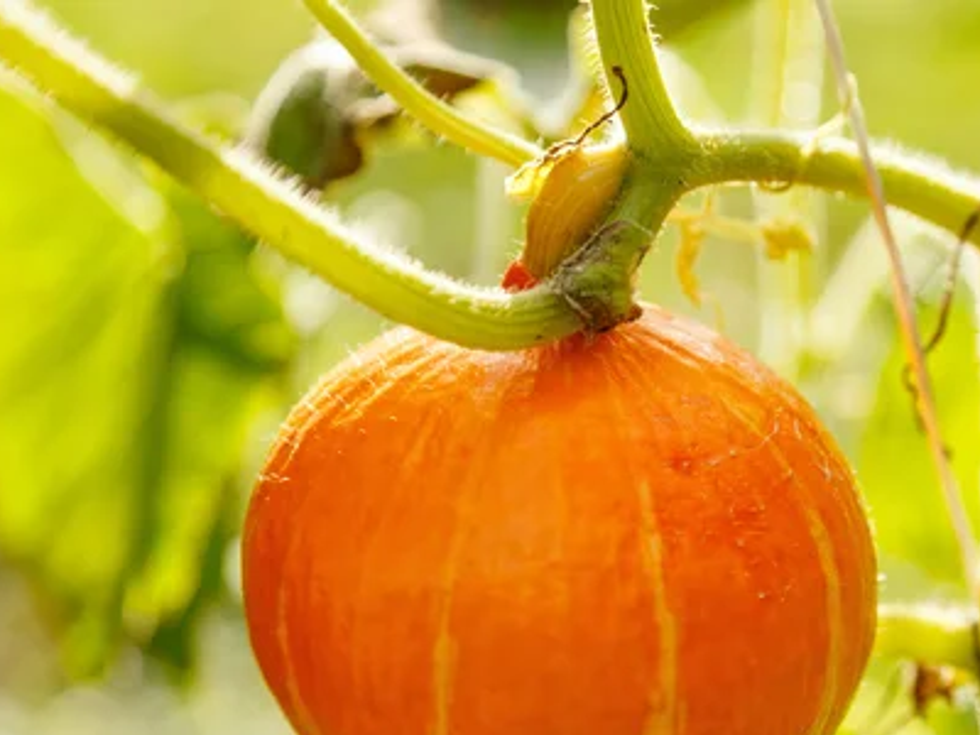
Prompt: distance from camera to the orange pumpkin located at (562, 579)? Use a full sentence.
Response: Looking through the camera, the orange pumpkin located at (562, 579) is about 728 mm away.

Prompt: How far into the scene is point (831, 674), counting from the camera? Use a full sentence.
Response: The distance from the camera to point (831, 674) comes out to 761 mm.

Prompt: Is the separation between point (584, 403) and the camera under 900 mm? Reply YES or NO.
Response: YES.

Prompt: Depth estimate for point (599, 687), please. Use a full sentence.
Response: The range from the camera to point (599, 687) is 730 mm.

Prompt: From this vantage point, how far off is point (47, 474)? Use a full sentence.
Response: Looking through the camera, point (47, 474) is about 1050 mm away.

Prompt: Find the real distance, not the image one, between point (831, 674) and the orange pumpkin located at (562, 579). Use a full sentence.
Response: The direct distance between point (831, 674) and the orange pumpkin located at (562, 579) works out to 77 mm.

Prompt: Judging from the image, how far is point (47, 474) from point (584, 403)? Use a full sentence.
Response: The distance separating point (47, 474) and point (584, 403) is roughly 364 mm.

